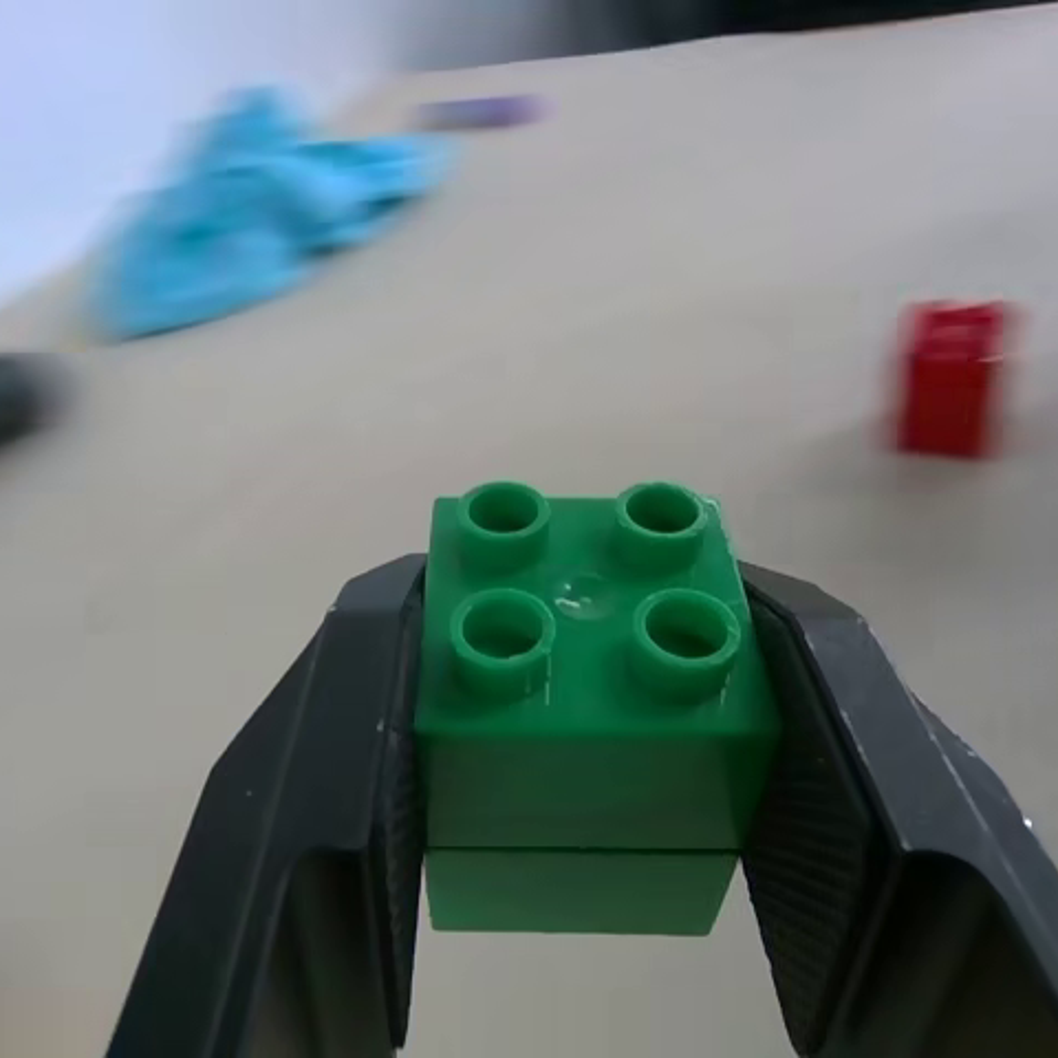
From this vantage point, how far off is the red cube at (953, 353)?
0.269 m
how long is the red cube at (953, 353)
0.049 m
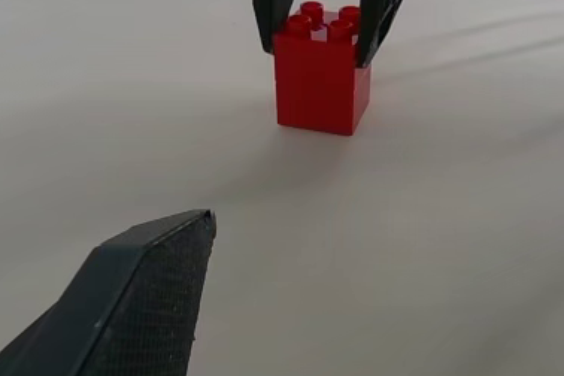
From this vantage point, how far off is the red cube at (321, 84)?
0.225 m
